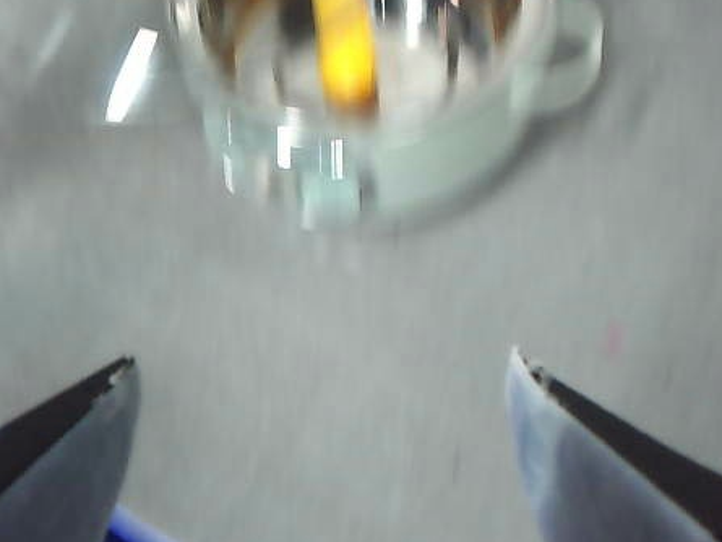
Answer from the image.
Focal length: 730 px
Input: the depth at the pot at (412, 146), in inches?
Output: Around 16.3in.
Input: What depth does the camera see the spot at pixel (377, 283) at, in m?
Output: Around 0.509m.
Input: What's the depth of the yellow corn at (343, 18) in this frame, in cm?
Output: Around 49.1cm.
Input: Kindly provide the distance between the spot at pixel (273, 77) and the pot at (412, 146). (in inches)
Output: Around 6.8in.
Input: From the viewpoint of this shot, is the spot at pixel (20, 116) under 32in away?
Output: Yes.
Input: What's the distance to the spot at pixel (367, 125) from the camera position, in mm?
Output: Around 403mm.
